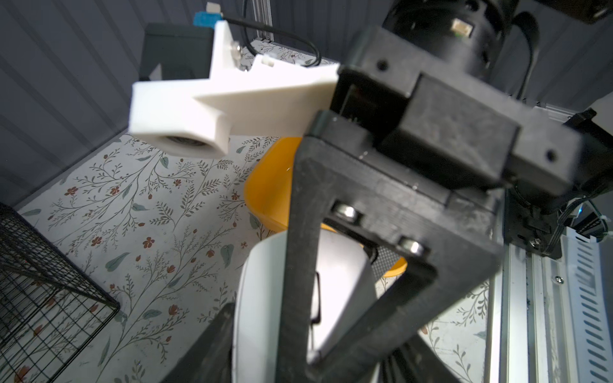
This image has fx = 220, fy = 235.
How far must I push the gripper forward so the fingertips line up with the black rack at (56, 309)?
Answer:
approximately 123 mm
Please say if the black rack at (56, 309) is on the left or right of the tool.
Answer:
left
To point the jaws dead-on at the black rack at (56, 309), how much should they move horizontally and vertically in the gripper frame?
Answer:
left 328 mm, down 169 mm
